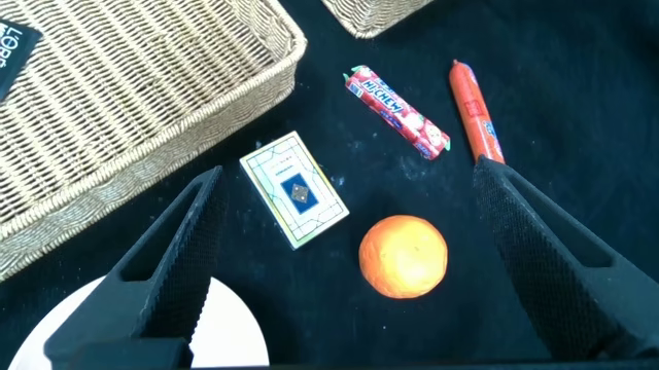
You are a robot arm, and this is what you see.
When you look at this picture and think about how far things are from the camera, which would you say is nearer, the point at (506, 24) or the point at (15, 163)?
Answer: point at (15, 163)
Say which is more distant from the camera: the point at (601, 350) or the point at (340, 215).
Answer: point at (340, 215)
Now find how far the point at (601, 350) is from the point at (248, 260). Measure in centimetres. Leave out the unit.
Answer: 25.9
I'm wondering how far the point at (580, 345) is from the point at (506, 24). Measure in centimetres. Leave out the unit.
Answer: 49.4
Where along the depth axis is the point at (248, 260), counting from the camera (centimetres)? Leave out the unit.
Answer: 29.3
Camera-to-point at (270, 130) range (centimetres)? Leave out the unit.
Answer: 33.1
